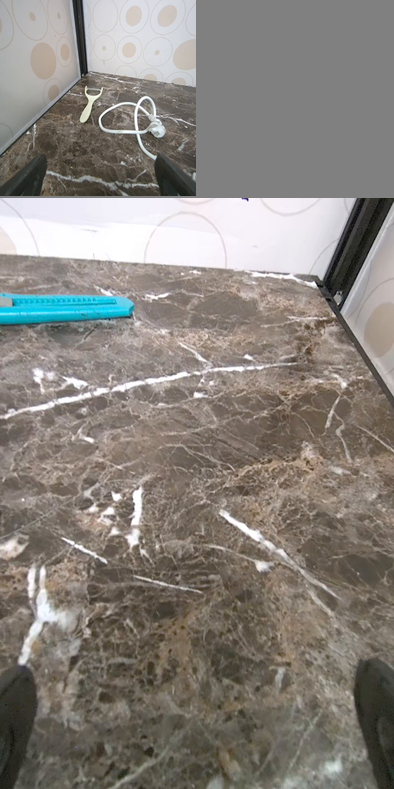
I need to line up with the cream peeler near (89, 105). How far sideways?

For the cream peeler near (89, 105): 29 millimetres to the left.

Distance of the loose white plug near (157, 130) from the gripper fingertips?

The loose white plug near (157, 130) is 189 millimetres away.

what's the forward distance to the cream peeler near (89, 105) from the fingertips along the tool axis

Something like 219 millimetres.

